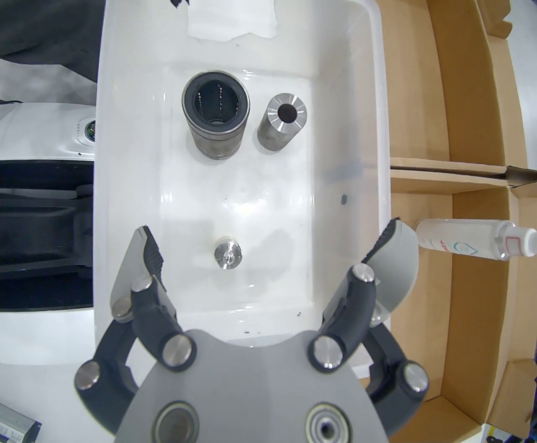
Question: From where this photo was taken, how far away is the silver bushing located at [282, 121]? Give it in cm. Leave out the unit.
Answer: 19.0

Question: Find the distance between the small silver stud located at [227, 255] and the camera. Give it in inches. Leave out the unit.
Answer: 6.7

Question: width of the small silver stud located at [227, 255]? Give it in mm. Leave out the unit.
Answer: 23

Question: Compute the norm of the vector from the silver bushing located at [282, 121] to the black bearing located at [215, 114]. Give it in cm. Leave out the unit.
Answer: 6.4

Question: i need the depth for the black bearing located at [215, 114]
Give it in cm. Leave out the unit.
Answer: 18.7

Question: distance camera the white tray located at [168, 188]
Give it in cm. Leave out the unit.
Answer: 20.9

